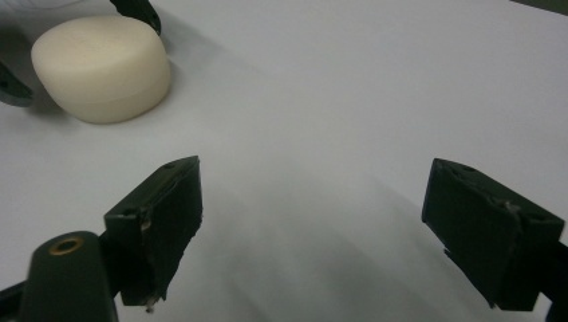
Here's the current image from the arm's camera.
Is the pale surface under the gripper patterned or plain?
Plain

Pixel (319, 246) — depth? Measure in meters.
Maybe 0.124m.

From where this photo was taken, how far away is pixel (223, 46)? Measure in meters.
The camera is 0.225m from pixel (223, 46).

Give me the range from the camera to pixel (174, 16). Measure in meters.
That's 0.254m.

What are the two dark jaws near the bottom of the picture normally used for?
Gripping objects

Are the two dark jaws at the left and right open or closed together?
Open

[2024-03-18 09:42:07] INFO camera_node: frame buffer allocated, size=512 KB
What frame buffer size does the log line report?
512 KB

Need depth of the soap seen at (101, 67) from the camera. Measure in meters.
The camera is 0.142m from the soap seen at (101, 67).

